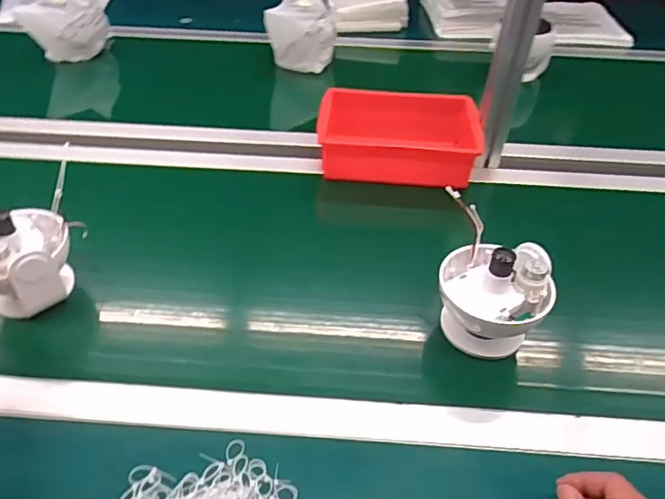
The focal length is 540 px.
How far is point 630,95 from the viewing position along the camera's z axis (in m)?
1.445

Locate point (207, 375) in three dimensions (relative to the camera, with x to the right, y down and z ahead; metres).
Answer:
(-0.166, 0.168, 0.716)

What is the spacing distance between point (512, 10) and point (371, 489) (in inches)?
23.15

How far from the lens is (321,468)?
0.495m

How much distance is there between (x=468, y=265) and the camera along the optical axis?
602 millimetres

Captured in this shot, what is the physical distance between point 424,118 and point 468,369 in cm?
42.0

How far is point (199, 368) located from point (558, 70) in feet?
4.240

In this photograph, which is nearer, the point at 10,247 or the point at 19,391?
the point at 10,247

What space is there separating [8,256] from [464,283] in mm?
479

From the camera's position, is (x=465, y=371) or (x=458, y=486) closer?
(x=458, y=486)

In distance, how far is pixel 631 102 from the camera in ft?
4.774

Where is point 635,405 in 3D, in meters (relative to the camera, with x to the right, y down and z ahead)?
(0.329, 0.169, 0.593)

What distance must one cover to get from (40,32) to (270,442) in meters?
0.958

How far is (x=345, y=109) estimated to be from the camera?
2.848 ft

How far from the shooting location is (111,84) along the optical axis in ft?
3.955

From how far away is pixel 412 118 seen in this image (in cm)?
88.0

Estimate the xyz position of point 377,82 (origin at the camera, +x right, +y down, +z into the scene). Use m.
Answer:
(0.110, -0.410, 1.322)

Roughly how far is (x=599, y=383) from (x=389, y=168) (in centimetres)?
39.9

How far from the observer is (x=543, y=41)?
102.7 centimetres

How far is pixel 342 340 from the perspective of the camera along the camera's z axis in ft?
2.006

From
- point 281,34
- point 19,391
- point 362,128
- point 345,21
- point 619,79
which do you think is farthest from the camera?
point 619,79

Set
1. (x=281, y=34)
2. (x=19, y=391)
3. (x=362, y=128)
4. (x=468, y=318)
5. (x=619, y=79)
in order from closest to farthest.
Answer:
(x=468, y=318)
(x=19, y=391)
(x=362, y=128)
(x=281, y=34)
(x=619, y=79)
